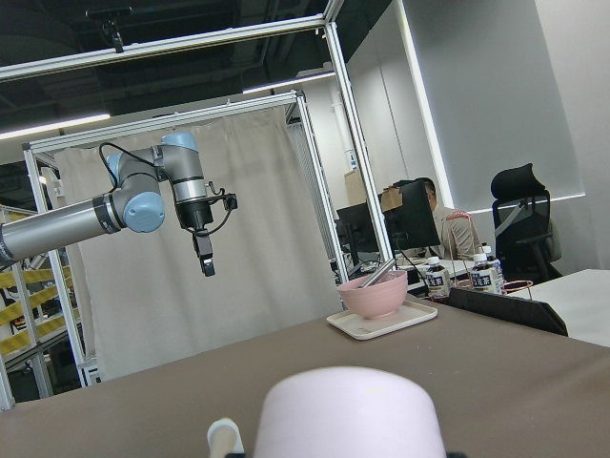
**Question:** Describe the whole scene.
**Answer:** A robot arm reaches in from the left above a brown tabletop, with a pale curtain hanging behind it from a metal frame. A pink bowl sits on a light tray on the table, and a pale rounded object is close to the camera. On the right is an office area with a seated person, monitors, bottles and a black chair.

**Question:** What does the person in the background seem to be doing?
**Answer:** They seem to be sitting and working at a desk with computer monitors.

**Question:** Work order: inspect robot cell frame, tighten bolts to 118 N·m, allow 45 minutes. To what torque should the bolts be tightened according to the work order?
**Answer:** The bolts should be tightened to 118 N·m.

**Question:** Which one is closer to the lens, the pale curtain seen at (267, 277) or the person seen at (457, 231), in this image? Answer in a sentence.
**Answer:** Comparing the pale curtain seen at (267, 277) with the person seen at (457, 231), the nearer to the camera is the pale curtain.

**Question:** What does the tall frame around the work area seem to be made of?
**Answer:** The frame seems to be made of metal, probably aluminium.

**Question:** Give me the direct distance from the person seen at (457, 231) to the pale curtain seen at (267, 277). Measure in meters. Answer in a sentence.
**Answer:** A straight line from the person seen at (457, 231) to the pale curtain seen at (267, 277) would be 1.52 m long.

